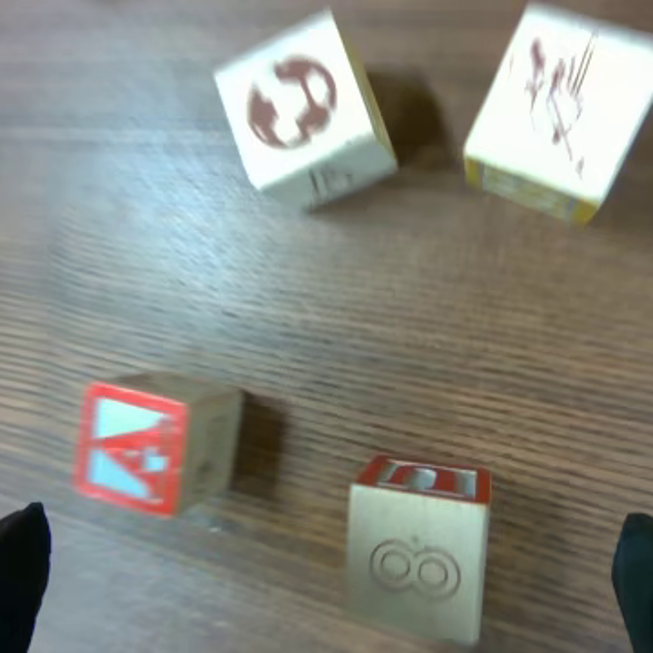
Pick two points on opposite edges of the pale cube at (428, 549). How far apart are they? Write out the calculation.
Actual span ≈ 2.9 cm
Edge pixels: (346, 544), (485, 554)
Span in pixels = √((485 - 346)² + (554 - 544)²) = 139 px
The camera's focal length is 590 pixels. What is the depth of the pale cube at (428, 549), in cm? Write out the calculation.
Depth = focal length × actual span / span in pixels = 590 × 2.9 / 139 = 12.3 cm
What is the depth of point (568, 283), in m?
0.14
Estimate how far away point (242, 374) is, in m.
0.17
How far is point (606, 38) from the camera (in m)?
0.11
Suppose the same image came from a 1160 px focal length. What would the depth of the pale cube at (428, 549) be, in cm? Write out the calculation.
Depth = focal length × actual span / span in pixels = 1160 × 2.9 / 139 = 24.2 cm
